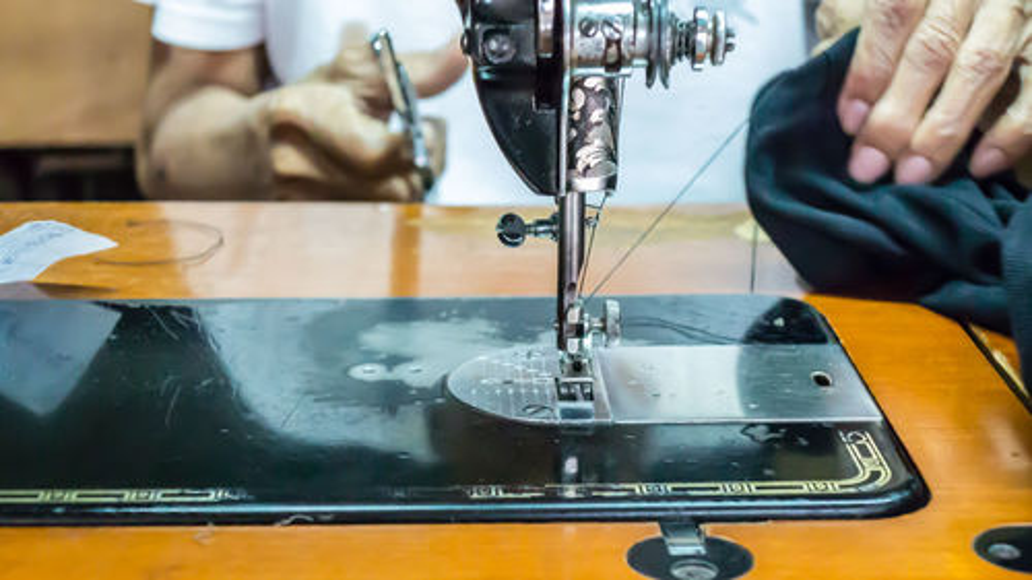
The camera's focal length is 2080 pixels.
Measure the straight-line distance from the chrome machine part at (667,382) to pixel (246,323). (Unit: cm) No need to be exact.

12 cm

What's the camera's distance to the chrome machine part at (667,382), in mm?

I'd estimate 554 mm.

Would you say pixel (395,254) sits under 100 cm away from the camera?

Yep

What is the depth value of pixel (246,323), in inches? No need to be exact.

The depth is 23 in.

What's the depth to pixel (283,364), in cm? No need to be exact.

About 57 cm.

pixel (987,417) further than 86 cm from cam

Nope

